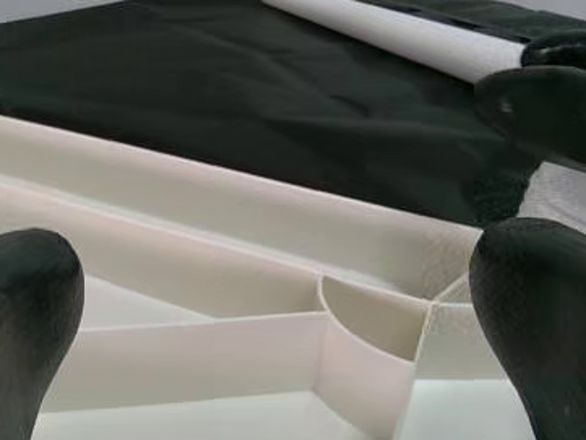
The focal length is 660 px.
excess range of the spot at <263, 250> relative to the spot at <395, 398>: 0.09 m.
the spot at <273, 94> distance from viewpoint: 0.42 m.
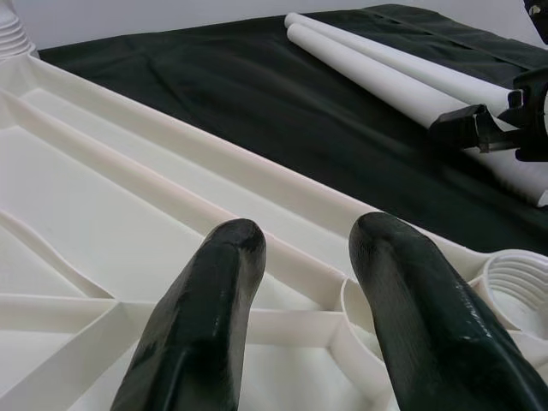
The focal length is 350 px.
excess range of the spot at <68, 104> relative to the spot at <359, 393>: 0.14 m.
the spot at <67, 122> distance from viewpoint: 0.27 m.
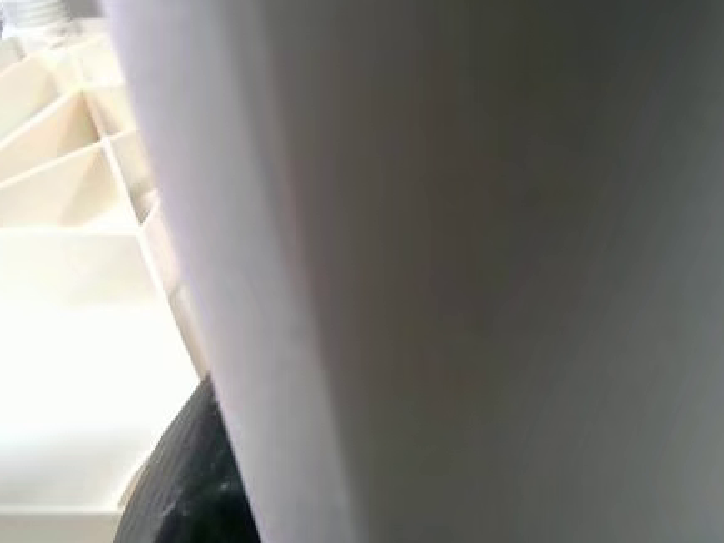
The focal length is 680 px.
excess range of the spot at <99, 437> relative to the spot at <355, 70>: 0.17 m.
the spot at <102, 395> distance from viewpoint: 0.22 m.
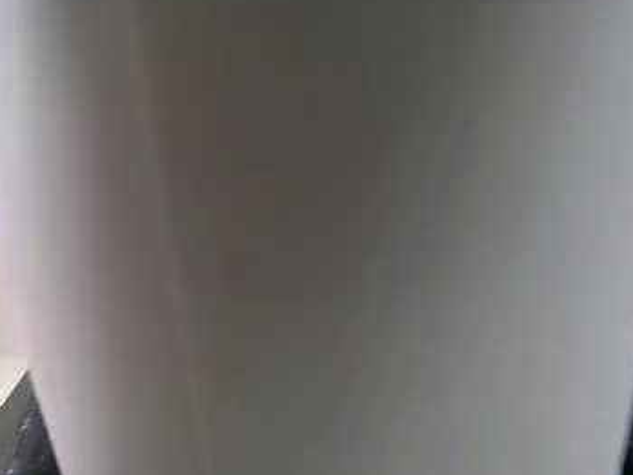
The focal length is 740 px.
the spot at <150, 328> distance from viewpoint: 0.05 m.
